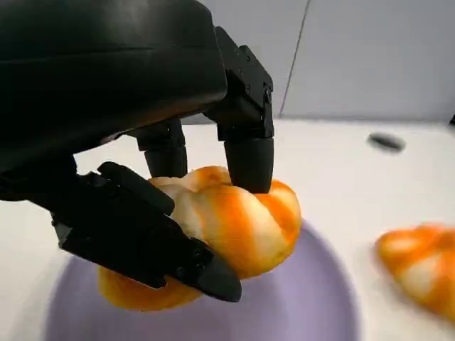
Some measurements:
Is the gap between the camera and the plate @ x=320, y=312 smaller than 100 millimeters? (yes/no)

No

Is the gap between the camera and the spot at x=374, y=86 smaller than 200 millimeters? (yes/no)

No

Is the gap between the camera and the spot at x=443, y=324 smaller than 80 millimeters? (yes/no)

No

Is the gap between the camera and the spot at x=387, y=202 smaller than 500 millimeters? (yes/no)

Yes

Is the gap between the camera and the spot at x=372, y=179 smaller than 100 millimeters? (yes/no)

No

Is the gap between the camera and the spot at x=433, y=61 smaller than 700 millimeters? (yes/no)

Yes

